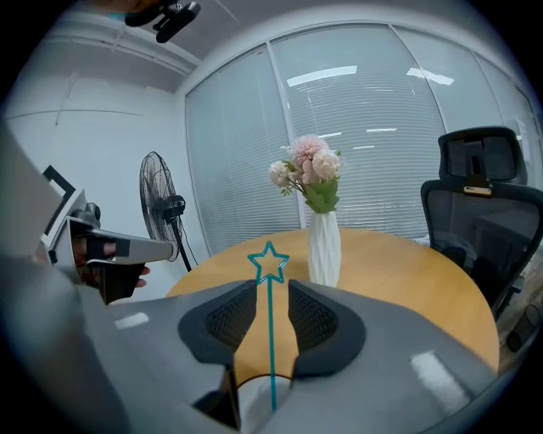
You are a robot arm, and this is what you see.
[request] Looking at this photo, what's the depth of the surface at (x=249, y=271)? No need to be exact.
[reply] 0.45 meters
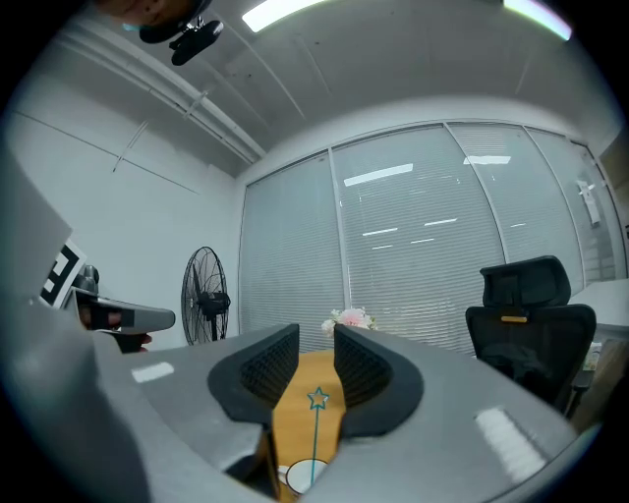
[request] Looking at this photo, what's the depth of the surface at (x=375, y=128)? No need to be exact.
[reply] 1.12 meters
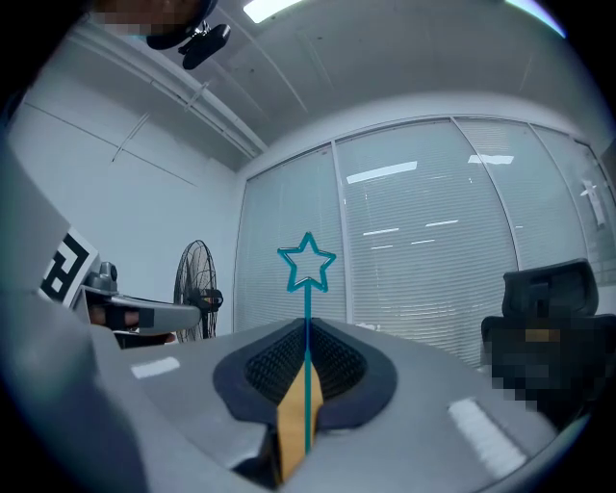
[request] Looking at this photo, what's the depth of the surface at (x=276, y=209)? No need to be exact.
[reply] 1.30 meters
